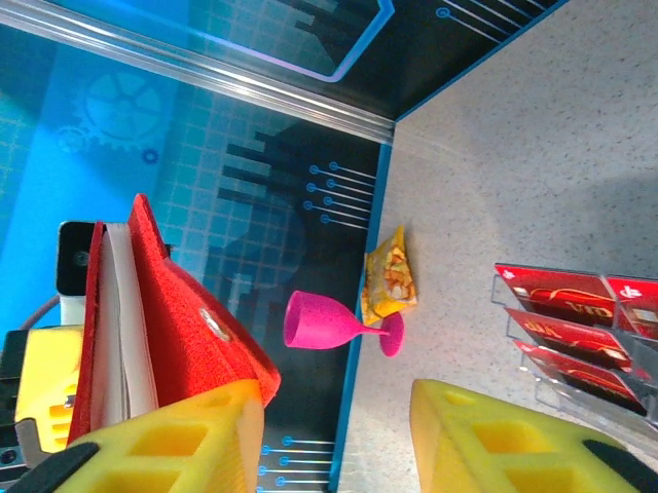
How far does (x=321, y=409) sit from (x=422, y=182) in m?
0.467

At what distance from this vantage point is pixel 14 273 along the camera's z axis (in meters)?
0.620

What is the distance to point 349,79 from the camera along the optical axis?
2.325ft

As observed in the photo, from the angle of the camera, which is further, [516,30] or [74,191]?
[74,191]

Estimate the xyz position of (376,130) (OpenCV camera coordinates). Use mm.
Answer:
(96, -247, 831)

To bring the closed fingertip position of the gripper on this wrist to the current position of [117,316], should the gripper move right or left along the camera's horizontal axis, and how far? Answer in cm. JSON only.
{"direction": "left", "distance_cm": 6.3}

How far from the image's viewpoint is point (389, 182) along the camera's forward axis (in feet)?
2.506

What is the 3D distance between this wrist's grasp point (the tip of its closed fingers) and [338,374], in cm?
73.1

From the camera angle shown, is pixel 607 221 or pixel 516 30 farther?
pixel 516 30

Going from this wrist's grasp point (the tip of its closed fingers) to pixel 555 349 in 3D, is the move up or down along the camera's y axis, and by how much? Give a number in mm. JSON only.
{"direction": "down", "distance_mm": 41}

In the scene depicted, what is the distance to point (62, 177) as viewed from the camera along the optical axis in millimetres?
650

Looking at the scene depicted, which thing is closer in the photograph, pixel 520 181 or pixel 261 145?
pixel 520 181

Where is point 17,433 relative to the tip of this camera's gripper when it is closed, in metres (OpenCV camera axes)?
(-0.117, 0.033, 0.054)

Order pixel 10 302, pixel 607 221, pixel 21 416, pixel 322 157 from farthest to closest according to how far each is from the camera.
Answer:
pixel 322 157 > pixel 10 302 > pixel 607 221 > pixel 21 416

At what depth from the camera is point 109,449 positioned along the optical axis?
6.2cm

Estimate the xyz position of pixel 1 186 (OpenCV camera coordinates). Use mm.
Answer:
(-513, -100, 621)

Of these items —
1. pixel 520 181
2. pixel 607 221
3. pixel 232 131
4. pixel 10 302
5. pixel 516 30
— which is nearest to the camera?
pixel 607 221

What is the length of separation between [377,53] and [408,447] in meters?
0.581

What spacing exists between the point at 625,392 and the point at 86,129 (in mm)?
782

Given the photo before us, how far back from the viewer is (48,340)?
0.147m

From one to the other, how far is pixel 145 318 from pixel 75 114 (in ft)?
2.304

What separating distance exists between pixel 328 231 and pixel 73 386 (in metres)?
0.676

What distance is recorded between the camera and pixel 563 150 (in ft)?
1.313

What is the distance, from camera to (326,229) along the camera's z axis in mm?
802

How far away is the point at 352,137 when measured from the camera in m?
0.836

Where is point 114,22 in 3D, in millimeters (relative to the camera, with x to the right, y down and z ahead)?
(-353, -374, 651)

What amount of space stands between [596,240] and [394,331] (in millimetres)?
341
